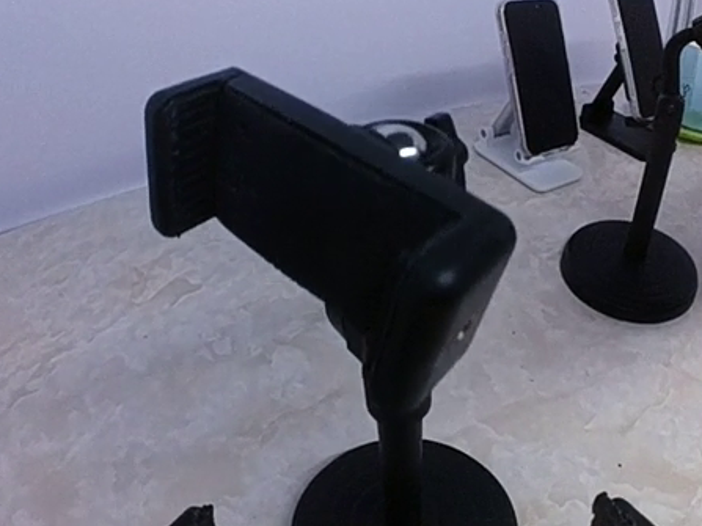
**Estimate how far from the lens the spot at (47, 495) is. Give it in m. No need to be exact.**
0.28 m.

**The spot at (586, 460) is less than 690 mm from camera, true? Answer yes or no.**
Yes.

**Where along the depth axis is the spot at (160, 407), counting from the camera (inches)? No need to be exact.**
13 in.

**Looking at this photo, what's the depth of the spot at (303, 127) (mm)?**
99 mm.

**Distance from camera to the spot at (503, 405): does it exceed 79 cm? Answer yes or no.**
No.

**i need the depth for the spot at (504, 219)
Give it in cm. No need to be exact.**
9 cm.

